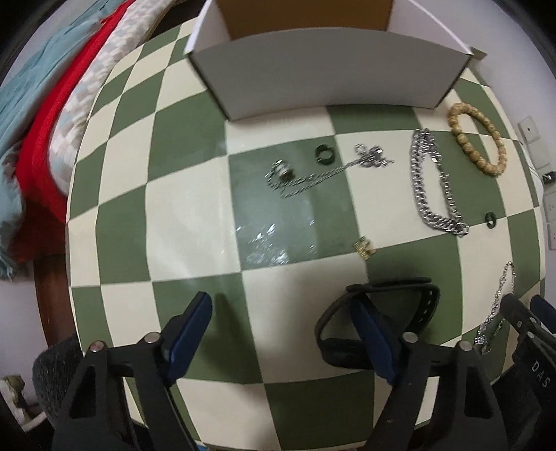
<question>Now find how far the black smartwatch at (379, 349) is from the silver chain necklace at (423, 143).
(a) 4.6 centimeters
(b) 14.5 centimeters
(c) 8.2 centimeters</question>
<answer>b</answer>
